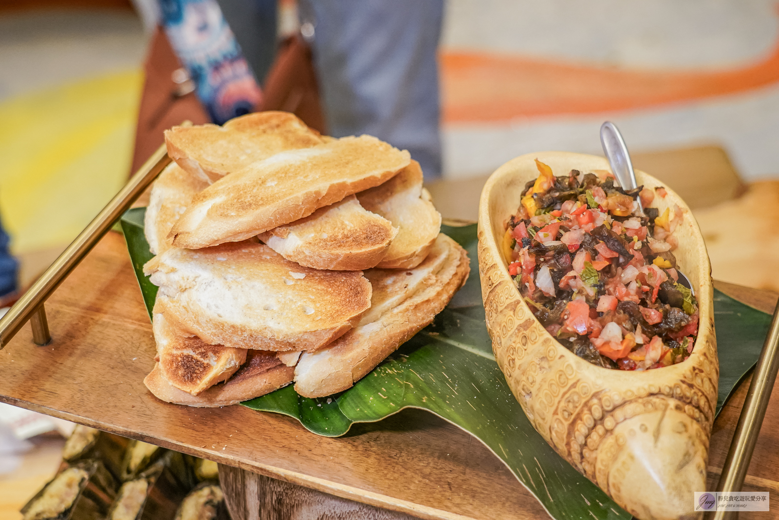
> How far is the stack of toasted bread @ <287, 260> located from the toasted bread slice @ <285, 189>? Tell me briefly.
About 3.7 cm apart.
> Camera distance of pixel <40, 394>? Tell me briefly.
44.8 cm, roughly.
> need distance the metal spoon @ <625, 169> to pixel <296, 397>
Tell me briefly.
Just about 20.8 cm.
> How far into the scene is the stack of toasted bread, counting from the camera? Tell me briefly.
It's roughly 46.6 cm from the lens.
> I'd like to know the distance between pixel <287, 331> and pixel <70, 331>. Tell me briefly.
Around 13.2 cm.
> How far away does the toasted bread slice @ <285, 189> sit from the point where this was shot? Tell me briefly.
45.5 cm from the camera.
> Work out how far the metal spoon is from the camera's viewpoint. Tell me briefly.
I'd estimate 47.8 cm.
